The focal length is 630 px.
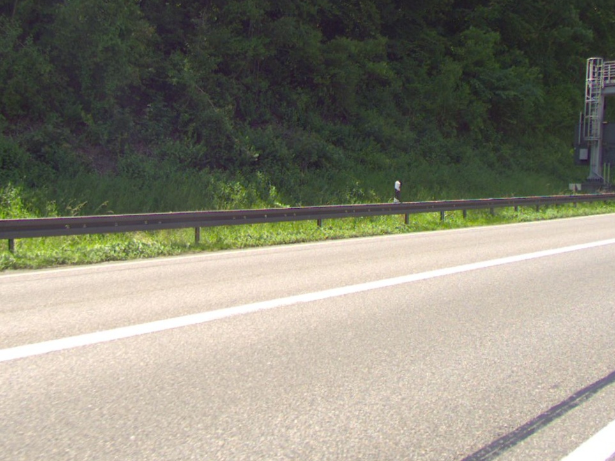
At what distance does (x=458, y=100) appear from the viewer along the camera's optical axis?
1392 inches

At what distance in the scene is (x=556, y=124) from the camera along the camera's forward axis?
49.2m

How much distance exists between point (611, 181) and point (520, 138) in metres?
6.46

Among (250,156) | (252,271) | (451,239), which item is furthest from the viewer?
(250,156)

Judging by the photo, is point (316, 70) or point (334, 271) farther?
point (316, 70)

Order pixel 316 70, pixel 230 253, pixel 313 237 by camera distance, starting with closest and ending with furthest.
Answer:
pixel 230 253, pixel 313 237, pixel 316 70

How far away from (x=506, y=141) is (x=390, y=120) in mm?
11522

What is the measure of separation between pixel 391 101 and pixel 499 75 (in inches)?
342

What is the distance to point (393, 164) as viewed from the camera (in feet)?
87.7

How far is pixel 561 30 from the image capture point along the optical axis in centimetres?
4788

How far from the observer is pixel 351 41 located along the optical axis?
97.5 feet

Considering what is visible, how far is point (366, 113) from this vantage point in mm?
30165

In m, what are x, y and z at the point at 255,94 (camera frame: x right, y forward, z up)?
(-2.30, 27.79, 5.78)

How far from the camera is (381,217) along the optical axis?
69.5ft

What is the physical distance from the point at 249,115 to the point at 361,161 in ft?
15.5

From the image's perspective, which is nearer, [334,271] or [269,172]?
[334,271]

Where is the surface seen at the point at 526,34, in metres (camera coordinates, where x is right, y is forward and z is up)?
(15.41, 48.11, 13.59)

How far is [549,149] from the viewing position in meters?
41.8

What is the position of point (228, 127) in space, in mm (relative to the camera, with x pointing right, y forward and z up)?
(-2486, 19876, 3143)

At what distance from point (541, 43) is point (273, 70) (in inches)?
1102

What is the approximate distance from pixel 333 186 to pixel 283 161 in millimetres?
1878

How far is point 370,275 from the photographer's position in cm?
968

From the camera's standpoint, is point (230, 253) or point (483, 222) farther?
point (483, 222)
